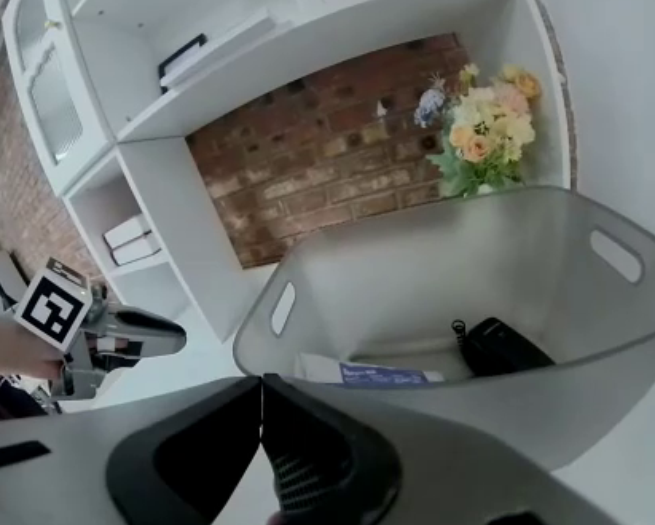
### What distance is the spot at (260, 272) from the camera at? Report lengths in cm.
approx. 69.6 centimeters

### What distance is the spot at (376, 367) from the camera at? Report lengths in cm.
approx. 29.3 centimeters

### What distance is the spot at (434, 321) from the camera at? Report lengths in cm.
approx. 39.2 centimeters

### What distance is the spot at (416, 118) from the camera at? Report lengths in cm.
approx. 42.8 centimeters

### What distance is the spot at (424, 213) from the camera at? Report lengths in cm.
approx. 31.7 centimeters

